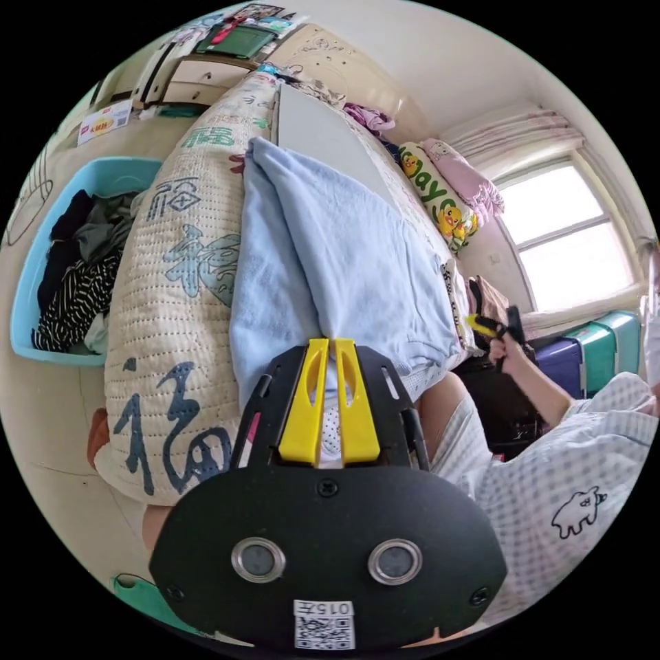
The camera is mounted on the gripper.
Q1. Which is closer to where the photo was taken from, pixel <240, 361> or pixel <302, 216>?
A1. pixel <240, 361>

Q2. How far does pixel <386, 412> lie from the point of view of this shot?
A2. 0.075 m

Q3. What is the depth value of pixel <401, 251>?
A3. 0.382 m

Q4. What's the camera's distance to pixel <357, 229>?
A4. 0.271 m

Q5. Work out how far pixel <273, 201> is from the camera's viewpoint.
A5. 0.209 m

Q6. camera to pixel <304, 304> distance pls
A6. 0.200 m

